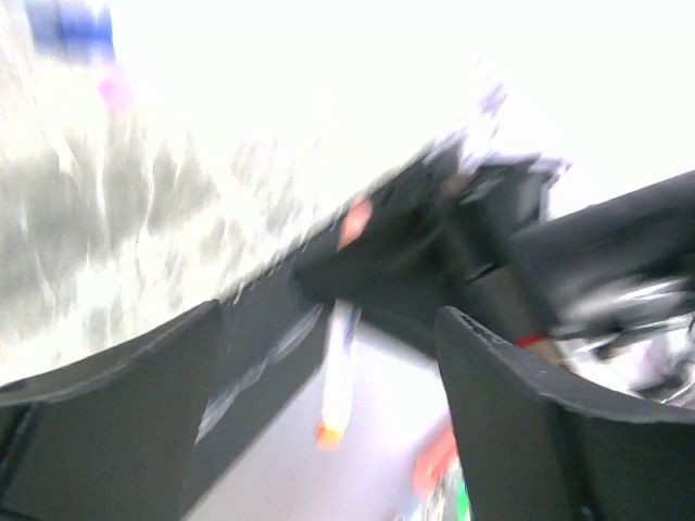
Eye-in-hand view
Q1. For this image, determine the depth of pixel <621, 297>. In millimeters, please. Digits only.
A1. 165

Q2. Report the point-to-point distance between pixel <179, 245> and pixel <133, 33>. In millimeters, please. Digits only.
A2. 122

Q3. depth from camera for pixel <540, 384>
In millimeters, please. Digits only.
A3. 79

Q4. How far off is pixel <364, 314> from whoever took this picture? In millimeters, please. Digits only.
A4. 195

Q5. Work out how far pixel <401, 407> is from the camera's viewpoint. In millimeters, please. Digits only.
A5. 539

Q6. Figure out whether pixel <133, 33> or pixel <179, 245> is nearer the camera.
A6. pixel <133, 33>

